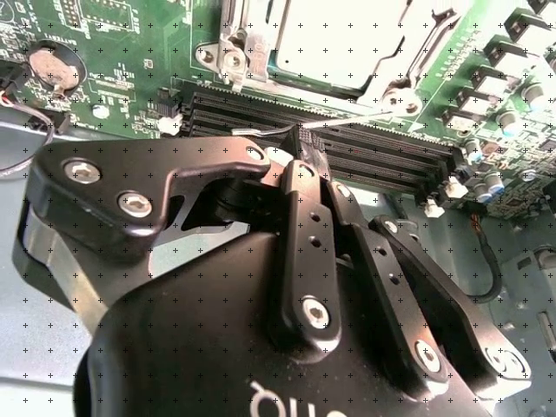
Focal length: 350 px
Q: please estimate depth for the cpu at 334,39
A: It's 12.9 centimetres away.
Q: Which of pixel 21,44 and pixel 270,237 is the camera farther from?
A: I'd go with pixel 21,44.
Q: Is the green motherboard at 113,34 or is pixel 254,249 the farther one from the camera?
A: The green motherboard at 113,34 is the farther one.
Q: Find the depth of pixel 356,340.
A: It's 7.7 centimetres away.
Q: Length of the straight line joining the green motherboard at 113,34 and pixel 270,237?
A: Straight line: 11.6 centimetres.
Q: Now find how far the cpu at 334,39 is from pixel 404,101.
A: Around 4.4 centimetres, point to point.
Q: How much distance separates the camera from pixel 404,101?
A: Around 15.2 centimetres.
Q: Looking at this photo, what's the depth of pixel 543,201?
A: It's 20.2 centimetres away.
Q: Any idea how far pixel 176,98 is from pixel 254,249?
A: Somewhere around 9.7 centimetres.
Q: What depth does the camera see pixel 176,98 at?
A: Close to 15.3 centimetres.
